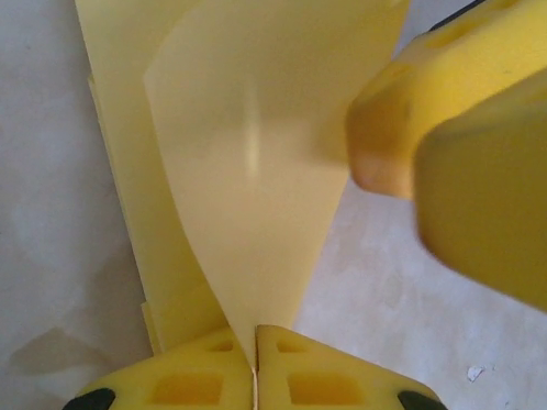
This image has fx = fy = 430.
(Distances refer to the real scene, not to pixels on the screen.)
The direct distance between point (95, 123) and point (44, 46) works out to 1.6 cm.
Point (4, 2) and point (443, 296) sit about 14.5 cm from each other.
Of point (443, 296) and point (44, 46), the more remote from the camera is point (443, 296).
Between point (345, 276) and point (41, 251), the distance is 7.7 cm.
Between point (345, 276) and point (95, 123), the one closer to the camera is point (95, 123).
